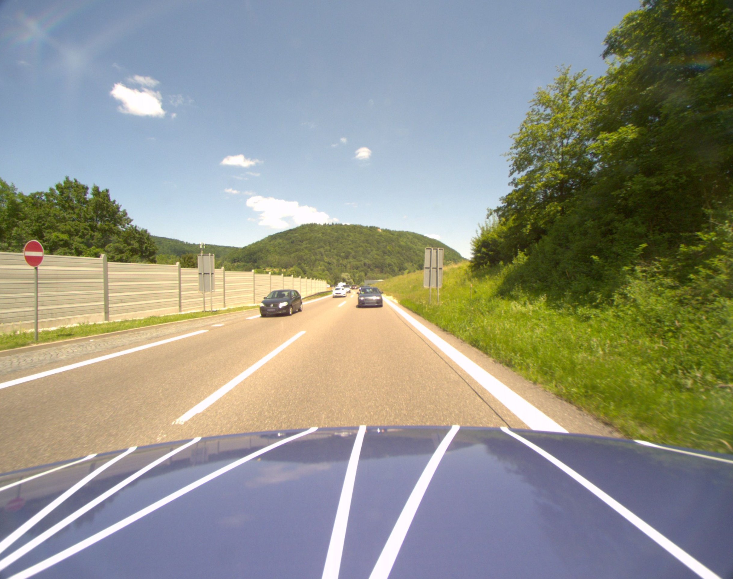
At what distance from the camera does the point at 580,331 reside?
23.7 ft

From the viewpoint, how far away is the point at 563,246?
42.3 feet

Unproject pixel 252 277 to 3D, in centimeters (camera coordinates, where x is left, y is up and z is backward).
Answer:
(989, 101, -2377)

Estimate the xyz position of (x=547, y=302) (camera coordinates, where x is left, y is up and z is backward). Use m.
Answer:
(-6.13, -0.43, -9.42)

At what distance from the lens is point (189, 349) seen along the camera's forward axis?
25.4ft

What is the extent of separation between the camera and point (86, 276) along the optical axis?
37.8 feet

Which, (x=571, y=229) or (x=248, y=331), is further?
(x=571, y=229)

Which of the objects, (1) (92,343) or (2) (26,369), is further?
(1) (92,343)

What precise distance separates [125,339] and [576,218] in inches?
728

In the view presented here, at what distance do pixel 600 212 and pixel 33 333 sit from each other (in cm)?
2188

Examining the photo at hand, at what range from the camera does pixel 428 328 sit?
10.1 metres

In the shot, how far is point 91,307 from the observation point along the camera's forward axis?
11759 millimetres

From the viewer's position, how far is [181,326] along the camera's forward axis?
12.3 meters

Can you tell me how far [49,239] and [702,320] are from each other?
154 ft

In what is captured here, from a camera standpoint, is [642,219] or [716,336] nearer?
[716,336]

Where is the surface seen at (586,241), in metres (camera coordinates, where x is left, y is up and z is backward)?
(-8.58, 1.88, -10.85)

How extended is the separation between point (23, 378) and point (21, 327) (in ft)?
22.1

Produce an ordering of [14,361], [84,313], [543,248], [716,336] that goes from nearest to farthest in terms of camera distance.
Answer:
[716,336] → [14,361] → [84,313] → [543,248]

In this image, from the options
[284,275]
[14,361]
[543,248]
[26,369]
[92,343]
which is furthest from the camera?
[284,275]

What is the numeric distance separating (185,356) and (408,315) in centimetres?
969

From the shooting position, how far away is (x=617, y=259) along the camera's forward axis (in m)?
8.92

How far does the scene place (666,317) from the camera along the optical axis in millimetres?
5897

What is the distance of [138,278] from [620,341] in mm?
18806
